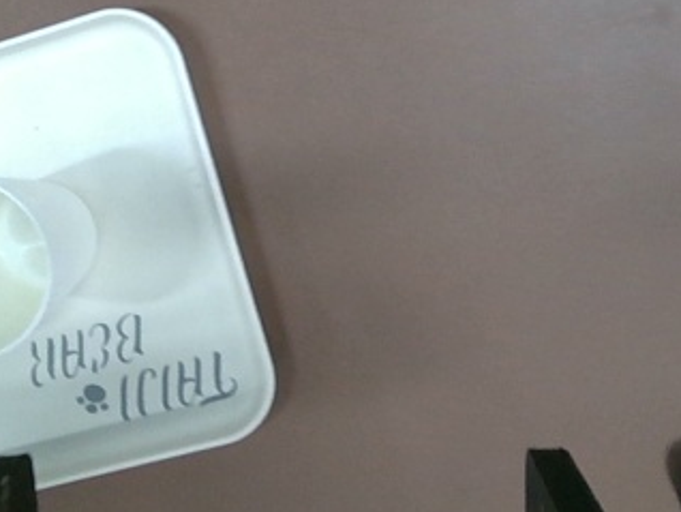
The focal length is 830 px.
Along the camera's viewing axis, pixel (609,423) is 42.0 cm out.
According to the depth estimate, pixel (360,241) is 41.3 cm from the camera.
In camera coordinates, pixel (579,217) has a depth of 40.2 cm.
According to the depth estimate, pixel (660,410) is 41.7 cm from the camera.
